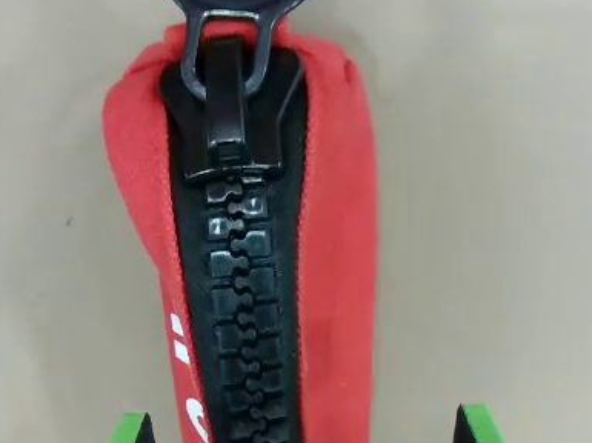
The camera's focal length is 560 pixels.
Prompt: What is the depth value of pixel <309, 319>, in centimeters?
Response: Roughly 12.9 cm.

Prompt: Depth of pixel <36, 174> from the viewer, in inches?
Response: It's roughly 8.2 in from the lens.

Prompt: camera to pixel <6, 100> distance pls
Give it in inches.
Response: It's 7.8 in away.

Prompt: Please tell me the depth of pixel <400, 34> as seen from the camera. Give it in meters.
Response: Its depth is about 0.192 m.

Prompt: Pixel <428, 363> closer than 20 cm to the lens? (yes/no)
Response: no

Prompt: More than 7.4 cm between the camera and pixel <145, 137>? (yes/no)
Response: yes

